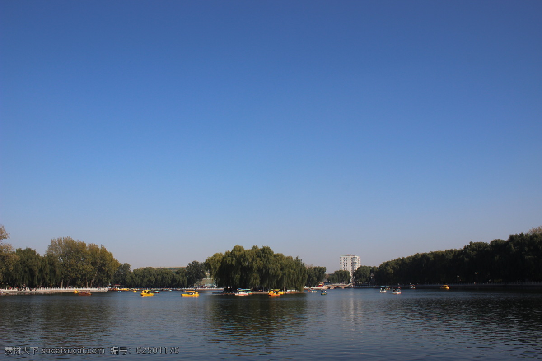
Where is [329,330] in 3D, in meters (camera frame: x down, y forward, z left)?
(11.38, 32.28, -4.40)

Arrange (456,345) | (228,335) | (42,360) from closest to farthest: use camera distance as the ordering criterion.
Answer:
(42,360), (456,345), (228,335)

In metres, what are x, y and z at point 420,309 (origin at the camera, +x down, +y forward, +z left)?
(15.88, 52.47, -18.38)

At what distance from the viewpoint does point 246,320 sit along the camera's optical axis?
128ft

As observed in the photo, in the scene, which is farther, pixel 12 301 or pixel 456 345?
pixel 12 301

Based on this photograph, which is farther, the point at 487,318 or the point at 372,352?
the point at 487,318

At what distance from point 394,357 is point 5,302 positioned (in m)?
63.7

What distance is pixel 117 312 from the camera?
4922 centimetres

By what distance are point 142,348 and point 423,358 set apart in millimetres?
15498

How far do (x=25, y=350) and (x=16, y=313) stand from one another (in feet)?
82.7

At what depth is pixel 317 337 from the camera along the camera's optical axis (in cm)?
2844

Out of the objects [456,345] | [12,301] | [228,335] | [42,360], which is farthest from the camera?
[12,301]

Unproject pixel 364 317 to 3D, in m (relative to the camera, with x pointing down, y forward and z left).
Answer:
(13.69, 42.41, -9.33)

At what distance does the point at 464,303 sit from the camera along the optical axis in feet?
194

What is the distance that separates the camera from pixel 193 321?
3906cm

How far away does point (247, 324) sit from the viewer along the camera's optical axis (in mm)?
36312

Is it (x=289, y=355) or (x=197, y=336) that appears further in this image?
(x=197, y=336)

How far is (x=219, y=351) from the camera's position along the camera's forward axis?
23.8 metres

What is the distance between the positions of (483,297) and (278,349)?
63.4m

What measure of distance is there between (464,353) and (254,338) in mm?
12792

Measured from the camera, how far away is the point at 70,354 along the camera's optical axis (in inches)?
894

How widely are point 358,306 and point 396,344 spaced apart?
117 ft

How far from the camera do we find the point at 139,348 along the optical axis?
24.9 metres
